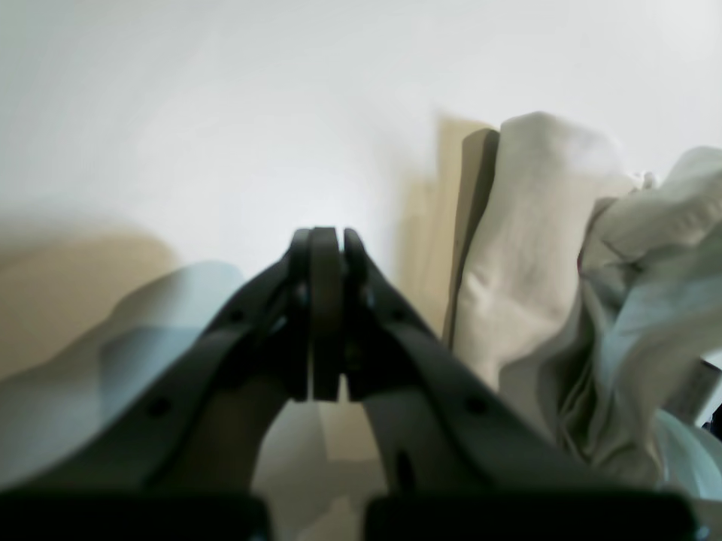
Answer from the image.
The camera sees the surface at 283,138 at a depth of 15 centimetres.
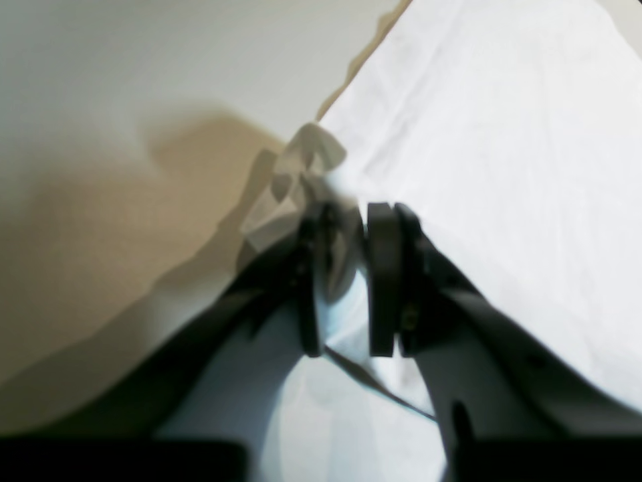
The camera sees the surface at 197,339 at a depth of 7 centimetres.
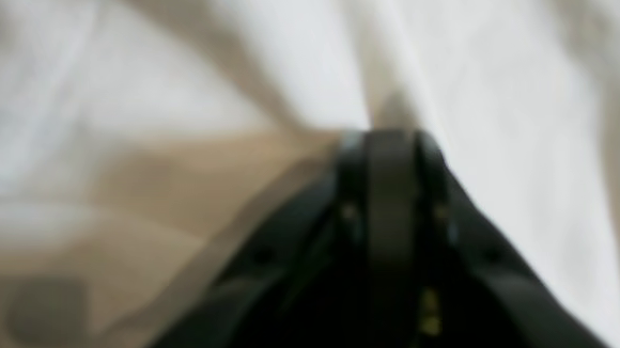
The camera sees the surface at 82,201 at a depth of 13 centimetres.
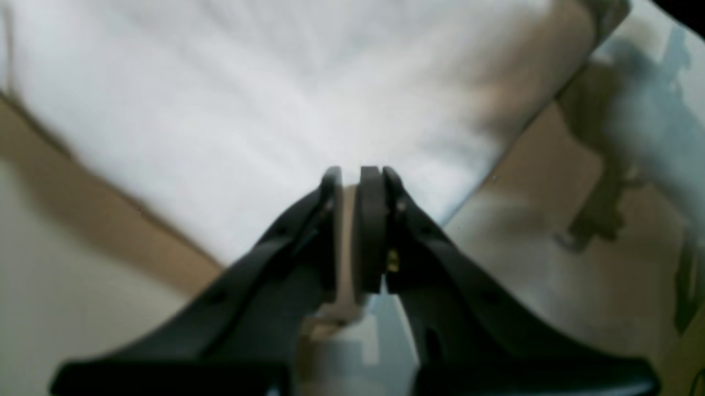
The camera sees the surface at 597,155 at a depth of 15 centimetres.
